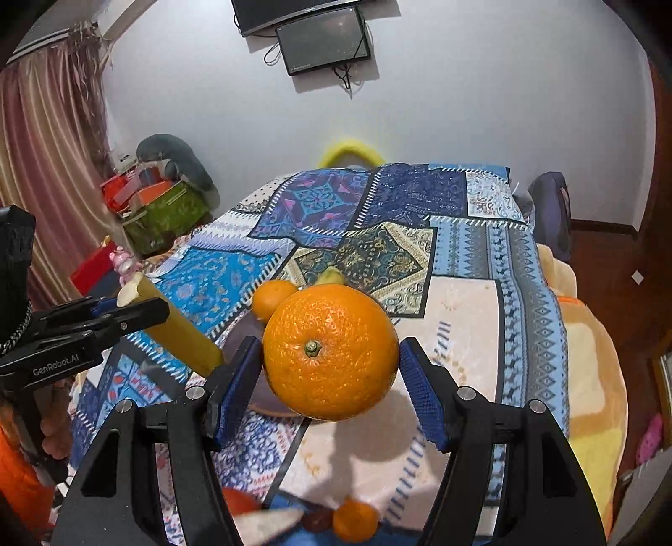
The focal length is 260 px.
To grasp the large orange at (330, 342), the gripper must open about 5.7cm.
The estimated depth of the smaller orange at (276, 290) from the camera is 30.6cm.
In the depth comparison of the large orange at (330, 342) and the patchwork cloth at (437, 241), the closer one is the large orange.
